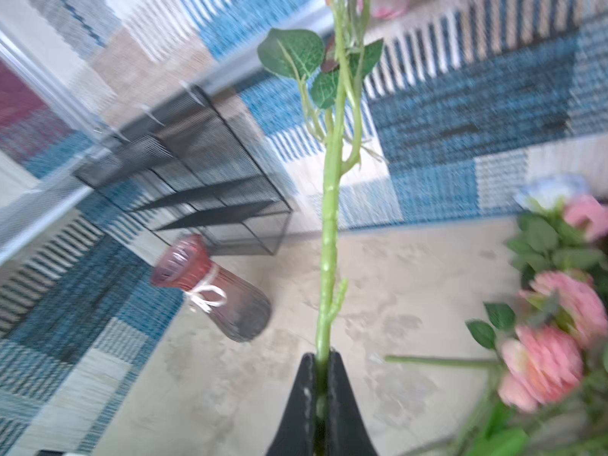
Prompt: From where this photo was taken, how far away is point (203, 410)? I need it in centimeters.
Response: Approx. 48.5 centimeters.

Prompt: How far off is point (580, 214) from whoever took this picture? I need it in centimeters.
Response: Approx. 32.1 centimeters.

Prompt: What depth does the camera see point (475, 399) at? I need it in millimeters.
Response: Approx. 300 millimeters.

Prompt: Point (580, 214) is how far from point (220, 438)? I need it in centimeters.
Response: Approx. 62.3 centimeters.

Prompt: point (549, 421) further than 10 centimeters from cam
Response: Yes.

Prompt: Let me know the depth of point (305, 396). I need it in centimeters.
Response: Approx. 7.3 centimeters.

